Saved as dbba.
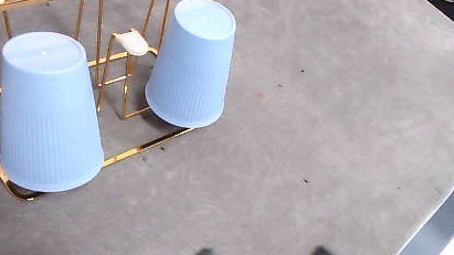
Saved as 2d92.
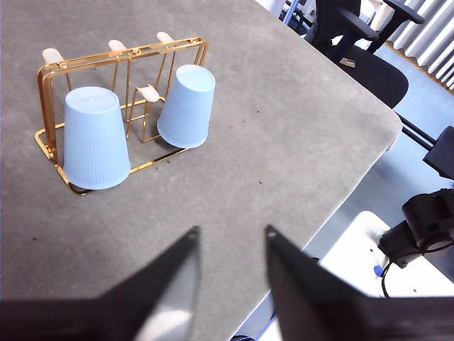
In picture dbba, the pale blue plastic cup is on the left.
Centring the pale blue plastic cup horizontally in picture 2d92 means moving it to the right.
